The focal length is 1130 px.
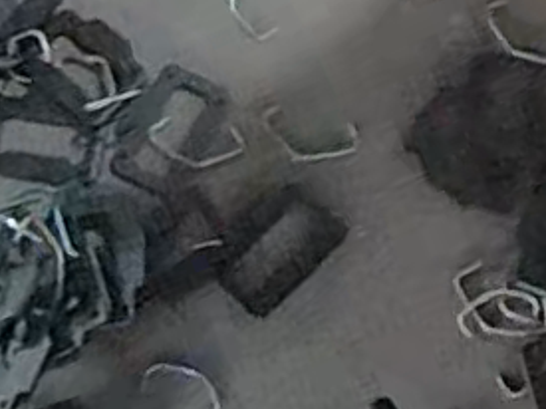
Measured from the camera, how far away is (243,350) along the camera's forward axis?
17.69 inches

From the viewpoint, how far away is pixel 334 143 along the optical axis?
464 millimetres

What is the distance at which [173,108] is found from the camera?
47.1cm

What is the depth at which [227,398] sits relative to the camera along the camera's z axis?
448 millimetres

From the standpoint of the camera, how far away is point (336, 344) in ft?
1.461

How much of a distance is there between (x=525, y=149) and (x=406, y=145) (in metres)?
0.048

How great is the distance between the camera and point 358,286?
449mm

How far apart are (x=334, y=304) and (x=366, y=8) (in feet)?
0.417

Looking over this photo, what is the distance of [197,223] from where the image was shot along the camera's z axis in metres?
0.454

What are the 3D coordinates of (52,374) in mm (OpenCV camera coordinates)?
(-87, 67, 447)

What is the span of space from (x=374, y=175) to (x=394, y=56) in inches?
2.07

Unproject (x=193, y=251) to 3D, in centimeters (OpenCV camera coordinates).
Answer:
(-3.2, 1.9, 45.0)

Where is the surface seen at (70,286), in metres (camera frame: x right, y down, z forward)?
(-0.079, 0.032, 0.445)

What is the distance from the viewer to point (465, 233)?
45.0 cm

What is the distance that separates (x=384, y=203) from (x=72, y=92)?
0.455ft

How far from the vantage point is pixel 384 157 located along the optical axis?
18.14 inches

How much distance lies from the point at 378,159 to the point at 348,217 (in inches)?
1.07

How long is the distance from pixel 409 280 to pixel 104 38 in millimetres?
164
